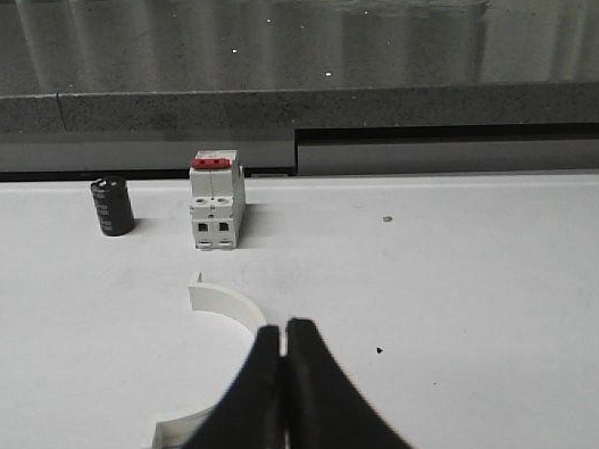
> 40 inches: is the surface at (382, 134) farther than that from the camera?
no
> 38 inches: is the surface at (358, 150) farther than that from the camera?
no
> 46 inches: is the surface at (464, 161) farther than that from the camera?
no
